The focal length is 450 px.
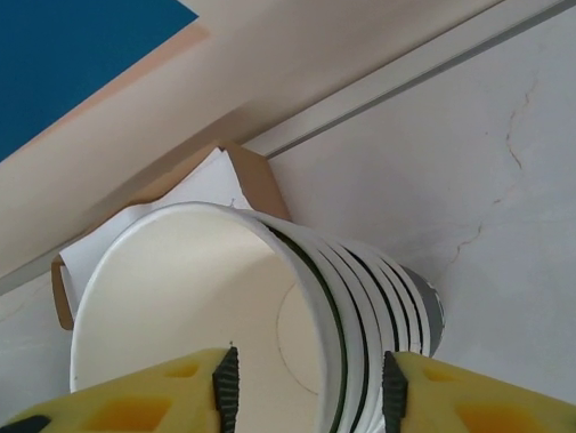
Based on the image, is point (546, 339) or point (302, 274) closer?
point (302, 274)

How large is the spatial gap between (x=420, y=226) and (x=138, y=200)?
8.76 inches

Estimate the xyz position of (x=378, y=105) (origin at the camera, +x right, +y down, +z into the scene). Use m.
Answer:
(0.067, -0.082, 0.328)

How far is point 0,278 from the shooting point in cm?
55.9

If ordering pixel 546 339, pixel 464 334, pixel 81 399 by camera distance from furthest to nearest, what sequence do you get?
pixel 464 334 → pixel 546 339 → pixel 81 399

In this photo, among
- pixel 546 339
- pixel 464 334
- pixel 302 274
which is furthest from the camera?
pixel 464 334

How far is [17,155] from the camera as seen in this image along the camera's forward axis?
333 millimetres

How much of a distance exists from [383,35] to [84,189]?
11.32 inches

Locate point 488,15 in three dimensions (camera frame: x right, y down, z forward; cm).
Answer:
(14.0, -14.0, 30.2)

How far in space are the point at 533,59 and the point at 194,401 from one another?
29.9 centimetres

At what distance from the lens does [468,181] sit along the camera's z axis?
0.290 metres

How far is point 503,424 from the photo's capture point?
0.234ft

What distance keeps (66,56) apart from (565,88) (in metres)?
0.296

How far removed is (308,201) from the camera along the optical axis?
345 mm

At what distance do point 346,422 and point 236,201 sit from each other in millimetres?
215

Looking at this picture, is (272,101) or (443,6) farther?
(272,101)

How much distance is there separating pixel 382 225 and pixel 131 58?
0.638ft

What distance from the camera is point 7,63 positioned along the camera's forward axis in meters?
0.247

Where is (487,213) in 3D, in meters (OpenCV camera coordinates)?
(0.128, -0.002, 0.281)

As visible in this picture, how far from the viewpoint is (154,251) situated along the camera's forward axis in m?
0.152

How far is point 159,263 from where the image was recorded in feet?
0.512

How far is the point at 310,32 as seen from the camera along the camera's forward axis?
0.288 meters

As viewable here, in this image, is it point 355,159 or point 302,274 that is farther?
point 355,159
